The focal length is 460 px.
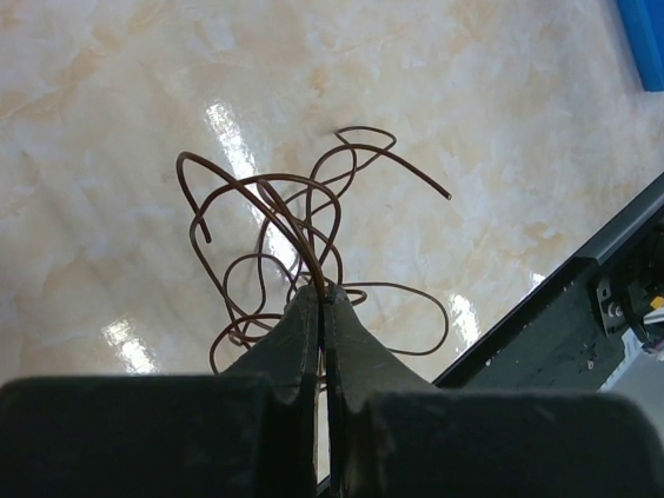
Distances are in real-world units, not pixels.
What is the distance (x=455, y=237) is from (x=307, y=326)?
8.76 inches

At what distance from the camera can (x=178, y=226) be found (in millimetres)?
212

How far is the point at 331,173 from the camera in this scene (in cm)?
25.2

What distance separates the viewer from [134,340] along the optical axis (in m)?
0.21

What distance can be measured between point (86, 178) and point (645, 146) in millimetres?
468

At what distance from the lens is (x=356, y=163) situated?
0.853 ft

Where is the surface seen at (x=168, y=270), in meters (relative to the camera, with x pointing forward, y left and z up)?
(0.212, 0.076, -0.010)

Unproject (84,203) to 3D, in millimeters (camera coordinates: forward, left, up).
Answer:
(189, 104, 19)

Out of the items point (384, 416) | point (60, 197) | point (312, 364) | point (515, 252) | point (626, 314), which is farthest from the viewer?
point (626, 314)

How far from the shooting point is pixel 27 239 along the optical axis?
180 millimetres

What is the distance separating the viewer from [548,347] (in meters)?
0.38

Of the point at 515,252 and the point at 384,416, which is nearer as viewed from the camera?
the point at 384,416

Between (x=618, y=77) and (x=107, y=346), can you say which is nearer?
(x=107, y=346)

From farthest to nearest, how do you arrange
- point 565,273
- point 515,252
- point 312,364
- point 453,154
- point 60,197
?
point 565,273, point 515,252, point 453,154, point 60,197, point 312,364

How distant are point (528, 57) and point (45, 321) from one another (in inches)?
13.36

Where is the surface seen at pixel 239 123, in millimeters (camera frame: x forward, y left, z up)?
(221, 45, 61)

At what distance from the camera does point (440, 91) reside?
0.943ft

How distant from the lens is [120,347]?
8.05 inches

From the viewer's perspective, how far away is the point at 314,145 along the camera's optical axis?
0.24 m

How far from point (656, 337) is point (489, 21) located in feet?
1.21

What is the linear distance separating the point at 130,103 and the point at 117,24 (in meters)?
0.03

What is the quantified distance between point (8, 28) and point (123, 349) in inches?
5.40

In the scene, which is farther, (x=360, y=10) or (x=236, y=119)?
(x=360, y=10)
